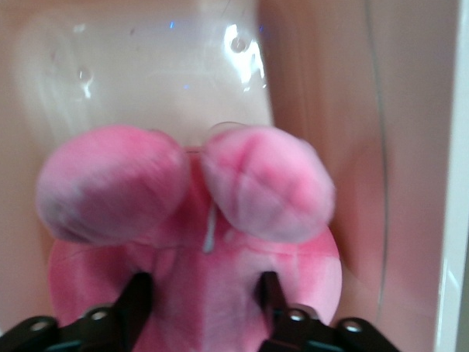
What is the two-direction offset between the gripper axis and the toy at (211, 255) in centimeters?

0.2 right, 2.2 up

